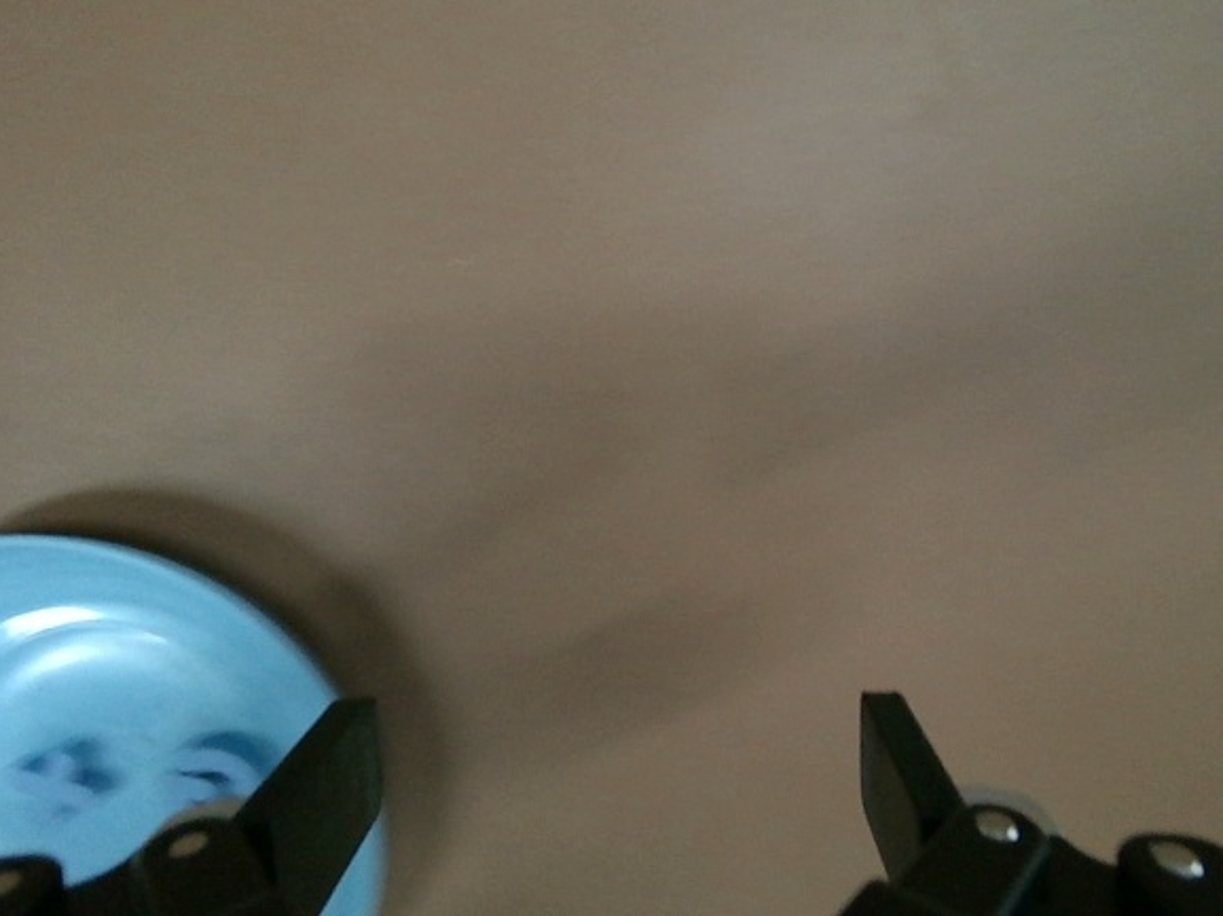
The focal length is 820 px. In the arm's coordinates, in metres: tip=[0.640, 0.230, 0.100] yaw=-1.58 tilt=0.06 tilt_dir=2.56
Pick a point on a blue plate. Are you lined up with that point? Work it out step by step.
Blue plate: pixel (149, 694)
Where the gripper would land: (647, 543)
Offset right in the image ≈ -0.168 m
Offset up in the image ≈ -0.052 m
Image right, in the arm's axes = (cos(yaw), sin(yaw)) = (cos(-1.58), sin(-1.58)) = (-0.009, -1.000)
Image up, in the arm's axes = (-sin(yaw), cos(yaw)) = (1.000, -0.009)
Move = offset right × image right + offset up × image up = -0.168 × (-0.009, -1.000) + (-0.052) × (1.000, -0.009) = (-0.050, 0.168) m
Target = tip + move = (0.640, 0.230) + (-0.050, 0.168) = (0.590, 0.398) m
Length of the move = √((-0.050)² + 0.168²) = 0.175 m
Lined up (within 0.02 m)? 0.175 ≥ 0.02, so no
